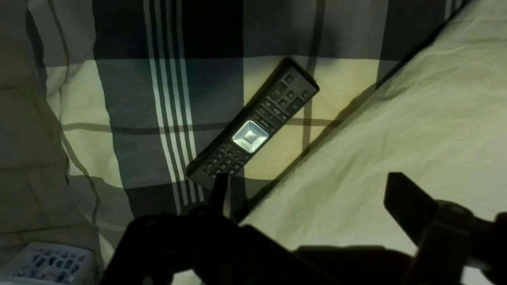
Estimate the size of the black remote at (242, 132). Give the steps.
Physical size ≈ 18.5 cm
Edges: (194, 181), (305, 70)
Size in pixels = √((305 - 194)² + (181 - 70)²) = 157 px
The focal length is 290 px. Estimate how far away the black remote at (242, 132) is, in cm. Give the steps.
Distance = focal length · physical size / size in pixels = 290 · 18.5 / 157 = 34.2 cm
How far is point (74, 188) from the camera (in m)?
0.432
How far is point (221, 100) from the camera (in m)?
0.327
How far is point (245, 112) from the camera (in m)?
0.328
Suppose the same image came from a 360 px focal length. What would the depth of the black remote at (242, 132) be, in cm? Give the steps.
Distance = focal length · physical size / size in pixels = 360 · 18.5 / 157 = 42.4 cm
